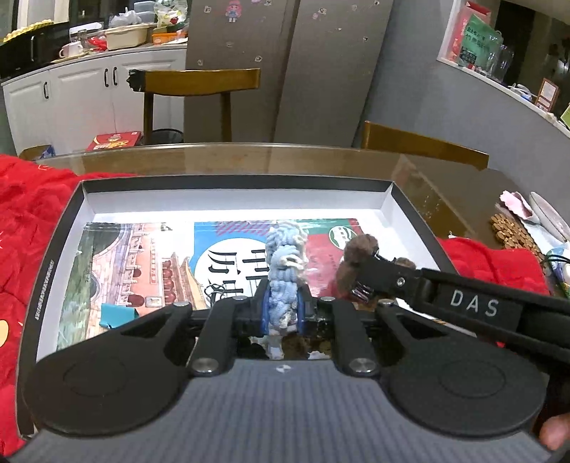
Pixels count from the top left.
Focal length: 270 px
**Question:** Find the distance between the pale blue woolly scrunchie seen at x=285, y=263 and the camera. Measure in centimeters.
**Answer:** 13.1

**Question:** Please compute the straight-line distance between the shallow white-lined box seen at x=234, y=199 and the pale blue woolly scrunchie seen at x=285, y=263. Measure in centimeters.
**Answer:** 12.2

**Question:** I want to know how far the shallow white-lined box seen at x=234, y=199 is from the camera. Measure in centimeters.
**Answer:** 23.7

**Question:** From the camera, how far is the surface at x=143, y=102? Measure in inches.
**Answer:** 49.2

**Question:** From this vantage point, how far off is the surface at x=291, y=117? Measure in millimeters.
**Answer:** 1222

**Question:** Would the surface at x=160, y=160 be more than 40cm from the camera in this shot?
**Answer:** No.

